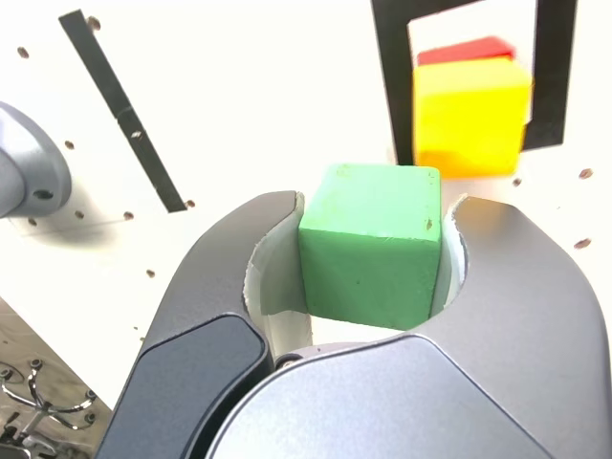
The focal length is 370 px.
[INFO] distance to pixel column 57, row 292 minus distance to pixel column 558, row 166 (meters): 0.181
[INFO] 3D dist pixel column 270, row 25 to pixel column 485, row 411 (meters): 0.222
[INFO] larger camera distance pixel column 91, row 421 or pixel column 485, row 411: pixel column 91, row 421
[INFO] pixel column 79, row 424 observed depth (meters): 2.307
